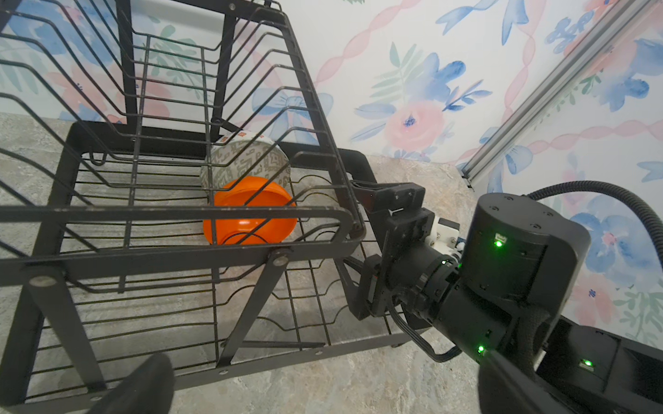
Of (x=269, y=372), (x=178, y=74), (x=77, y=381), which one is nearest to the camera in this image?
(x=77, y=381)

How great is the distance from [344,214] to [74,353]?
17.4cm

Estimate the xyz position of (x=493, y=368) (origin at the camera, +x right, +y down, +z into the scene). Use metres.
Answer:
(0.045, 0.042, 0.090)

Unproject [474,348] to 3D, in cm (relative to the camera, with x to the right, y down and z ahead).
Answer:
(9.9, 9.1, 22.5)

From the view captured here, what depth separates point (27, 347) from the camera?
0.841 ft

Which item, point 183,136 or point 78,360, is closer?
point 78,360

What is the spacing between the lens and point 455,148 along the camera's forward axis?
75.2 cm

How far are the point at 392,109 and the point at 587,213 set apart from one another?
41.4cm

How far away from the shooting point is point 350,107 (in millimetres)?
582

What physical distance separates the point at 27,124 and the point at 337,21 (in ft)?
1.453

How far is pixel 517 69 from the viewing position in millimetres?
612

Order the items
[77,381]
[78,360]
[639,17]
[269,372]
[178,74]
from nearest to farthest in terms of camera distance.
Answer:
1. [78,360]
2. [77,381]
3. [269,372]
4. [178,74]
5. [639,17]

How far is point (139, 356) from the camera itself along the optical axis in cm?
32.0

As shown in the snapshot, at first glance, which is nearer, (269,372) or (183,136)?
(269,372)

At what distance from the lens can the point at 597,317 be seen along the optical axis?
0.593 meters

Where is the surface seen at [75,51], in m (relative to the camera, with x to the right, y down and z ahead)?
(-0.331, -0.189, 0.391)

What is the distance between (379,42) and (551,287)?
0.423 metres

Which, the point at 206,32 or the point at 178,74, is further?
the point at 178,74

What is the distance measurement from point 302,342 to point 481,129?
0.604 meters

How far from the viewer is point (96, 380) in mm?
228

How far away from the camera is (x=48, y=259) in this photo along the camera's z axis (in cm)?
12.2

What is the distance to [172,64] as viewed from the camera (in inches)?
17.17

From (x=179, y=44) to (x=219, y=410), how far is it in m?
0.421
